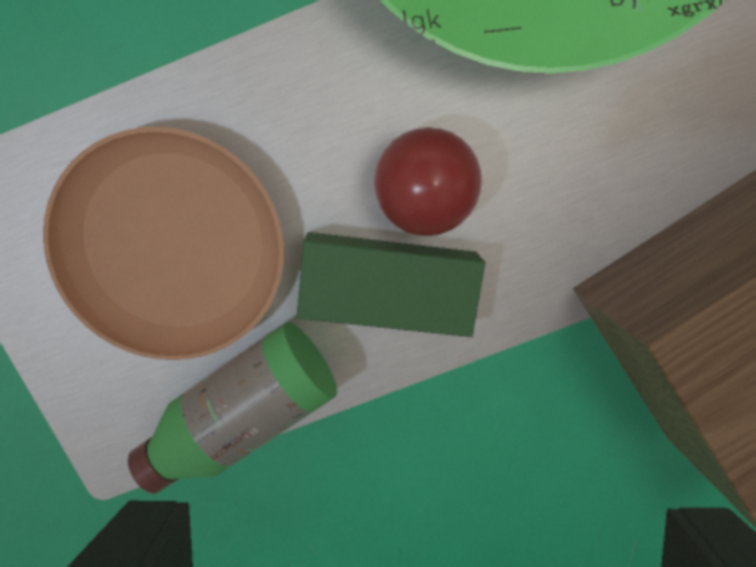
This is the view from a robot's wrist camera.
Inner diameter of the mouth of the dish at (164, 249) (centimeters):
12.4
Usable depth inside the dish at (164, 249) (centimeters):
1.7
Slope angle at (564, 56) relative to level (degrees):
44
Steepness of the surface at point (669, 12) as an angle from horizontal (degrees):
43
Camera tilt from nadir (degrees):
15
